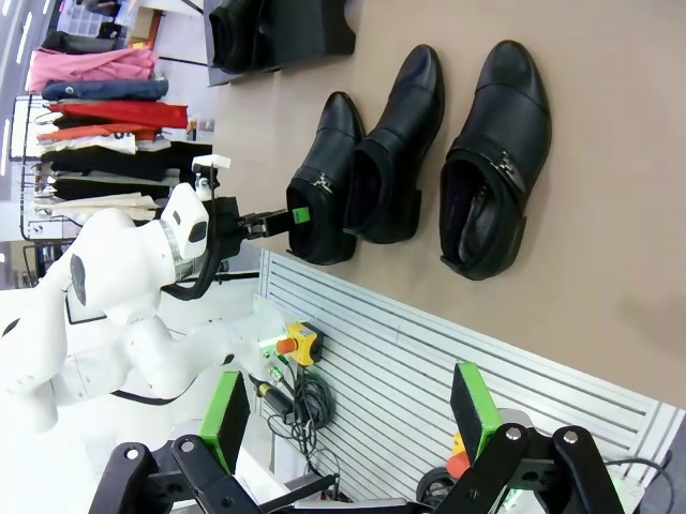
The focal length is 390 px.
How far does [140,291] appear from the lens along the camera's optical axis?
1.451ft

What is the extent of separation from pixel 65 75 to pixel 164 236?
6.172 ft

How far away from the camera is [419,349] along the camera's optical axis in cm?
70.3

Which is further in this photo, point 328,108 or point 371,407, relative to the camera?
point 371,407

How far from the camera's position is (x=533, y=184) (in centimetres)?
37.5

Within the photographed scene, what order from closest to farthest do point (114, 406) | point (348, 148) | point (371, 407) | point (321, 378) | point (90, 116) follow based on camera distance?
point (348, 148) → point (371, 407) → point (321, 378) → point (114, 406) → point (90, 116)

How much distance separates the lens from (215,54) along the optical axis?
0.601m

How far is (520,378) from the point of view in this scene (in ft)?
1.800

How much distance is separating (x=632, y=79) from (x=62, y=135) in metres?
2.106

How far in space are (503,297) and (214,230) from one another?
0.373 meters

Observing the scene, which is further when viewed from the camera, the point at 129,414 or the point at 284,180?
the point at 129,414

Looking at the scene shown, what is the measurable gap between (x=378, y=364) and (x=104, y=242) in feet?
1.879

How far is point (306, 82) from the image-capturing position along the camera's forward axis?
67.8cm

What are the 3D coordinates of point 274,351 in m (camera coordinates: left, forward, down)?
(0.170, 0.966, 0.224)

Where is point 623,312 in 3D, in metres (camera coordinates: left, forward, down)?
(-0.290, 0.324, 0.050)

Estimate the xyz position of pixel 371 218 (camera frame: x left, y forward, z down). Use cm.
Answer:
(-3.6, 46.5, -5.4)

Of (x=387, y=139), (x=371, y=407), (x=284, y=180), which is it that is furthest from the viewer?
(x=371, y=407)

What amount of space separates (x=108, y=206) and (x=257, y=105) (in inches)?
55.45

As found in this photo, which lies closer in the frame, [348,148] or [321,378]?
[348,148]

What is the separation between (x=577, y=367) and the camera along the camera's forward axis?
36.5cm

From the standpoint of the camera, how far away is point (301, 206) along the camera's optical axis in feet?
1.900

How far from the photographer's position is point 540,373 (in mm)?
523

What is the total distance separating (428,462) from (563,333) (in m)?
0.462
